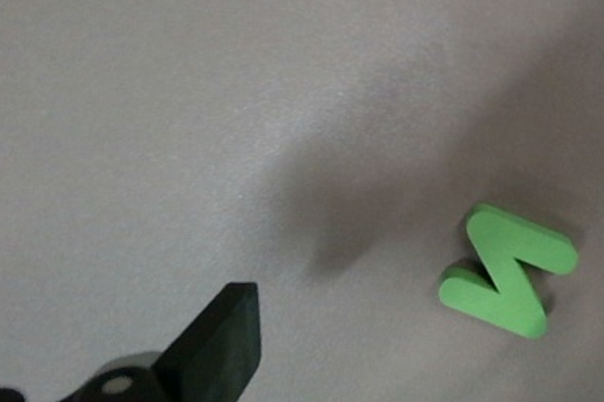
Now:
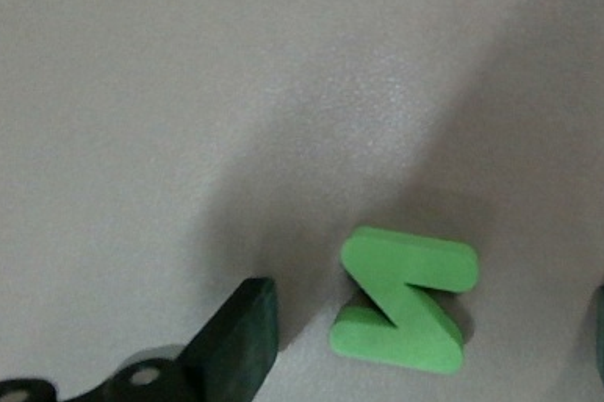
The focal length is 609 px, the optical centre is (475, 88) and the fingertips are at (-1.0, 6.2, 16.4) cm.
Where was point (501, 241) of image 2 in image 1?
[595, 240]
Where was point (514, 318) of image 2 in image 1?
[594, 304]
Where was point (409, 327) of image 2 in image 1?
[508, 294]
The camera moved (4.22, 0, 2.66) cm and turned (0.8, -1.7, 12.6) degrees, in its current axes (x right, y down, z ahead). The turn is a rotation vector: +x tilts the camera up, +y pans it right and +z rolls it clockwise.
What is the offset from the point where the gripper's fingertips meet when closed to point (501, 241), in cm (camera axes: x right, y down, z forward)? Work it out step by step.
Same point in image 1: (595, 240)
Lens distortion: small
Corrected for the turn = (595, 240) rotated by (-0.8, 1.7, -12.6) degrees = (646, 218)
Shift in x = 646 - 501 = 145 px
Pixels from centre = 646 - 475 = 171 px
Depth = (focal length * move right - pixels from centre * move ahead) / shift = (609 * 4.22 - 171 * 2.66) / 145 = (2569.98 - 454.86) / 145 = 2115.12 / 145 = 14.6 cm
Right of the camera = (x - centre x) * depth / focal length = (501 - 475) * 14.6 / 609 = 0.6 cm
Down from the camera = (y - centre y) * depth / focal length = (241 - 88) * 14.6 / 609 = 3.7 cm
Offset = (right, down, depth) - fingertips = (0.6, 3.7, 14.6) - (-1.0, 6.2, 16.4) = (1.6, -2.5, -1.8) cm
If I closed now, would that point be between the fingertips? no
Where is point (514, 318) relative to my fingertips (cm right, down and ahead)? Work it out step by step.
Same point in image 1: (594, 304)
Lens distortion: small
Corrected for the turn = (594, 304) rotated by (-0.8, 1.7, -12.6) degrees = (659, 282)
Shift in x = 659 - 514 = 145 px
Pixels from centre = 659 - 475 = 184 px
Depth = (focal length * move right - pixels from centre * move ahead) / shift = (609 * 4.22 - 184 * 2.66) / 145 = (2569.98 - 489.44) / 145 = 2080.54 / 145 = 14.3 cm
Right of the camera = (x - centre x) * depth / focal length = (514 - 475) * 14.3 / 609 = 0.9 cm
Down from the camera = (y - centre y) * depth / focal length = (318 - 88) * 14.3 / 609 = 5.4 cm
Offset = (right, down, depth) - fingertips = (0.9, 5.4, 14.3) - (-1.0, 6.2, 16.4) = (1.9, -0.8, -2.1) cm
If I closed now, would that point be between the fingertips? yes
